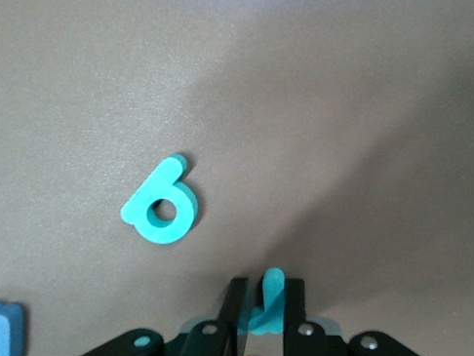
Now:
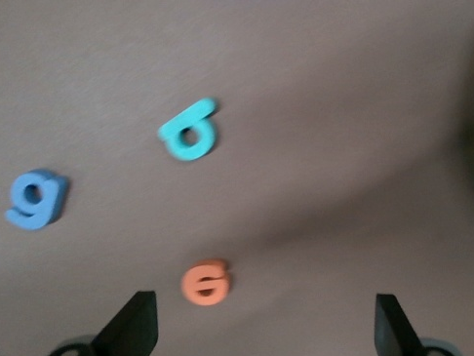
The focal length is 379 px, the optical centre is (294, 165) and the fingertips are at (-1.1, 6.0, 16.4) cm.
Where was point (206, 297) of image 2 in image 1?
out of view
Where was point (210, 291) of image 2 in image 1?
out of view
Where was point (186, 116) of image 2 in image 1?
[153, 185]
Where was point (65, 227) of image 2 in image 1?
out of view
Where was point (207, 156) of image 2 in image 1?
[194, 230]
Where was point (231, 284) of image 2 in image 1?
out of view
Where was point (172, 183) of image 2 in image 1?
[159, 276]
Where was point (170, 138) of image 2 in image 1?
[140, 219]
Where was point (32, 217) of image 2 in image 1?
out of view
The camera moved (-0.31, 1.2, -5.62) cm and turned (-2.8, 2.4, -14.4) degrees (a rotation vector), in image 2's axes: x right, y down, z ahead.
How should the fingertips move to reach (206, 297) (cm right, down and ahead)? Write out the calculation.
Match in image 1: out of view, so can't triangulate
Depth by eye ≈ 21.8 cm
Right of the camera = (x − centre x) × depth ÷ focal length = (206 − 294) × 21.8 ÷ 379 = -5.1 cm
Down from the camera = (y − centre y) × depth ÷ focal length = (297 − 165) × 21.8 ÷ 379 = 7.6 cm
Offset = (right, down, depth) − fingertips = (-5.1, 7.6, 21.8) − (-1.1, 6.0, 16.4) = (-4.0, 1.6, 5.4) cm
Between the fingers? no
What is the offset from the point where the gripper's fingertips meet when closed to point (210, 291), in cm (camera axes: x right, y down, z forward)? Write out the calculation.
Match in image 1: out of view, so can't triangulate
Depth by eye ≈ 22.1 cm
Right of the camera = (x − centre x) × depth ÷ focal length = (210 − 294) × 22.1 ÷ 379 = -4.9 cm
Down from the camera = (y − centre y) × depth ÷ focal length = (291 − 165) × 22.1 ÷ 379 = 7.3 cm
Offset = (right, down, depth) − fingertips = (-4.9, 7.3, 22.1) − (-1.1, 6.0, 16.4) = (-3.8, 1.3, 5.7) cm
Between the fingers? no
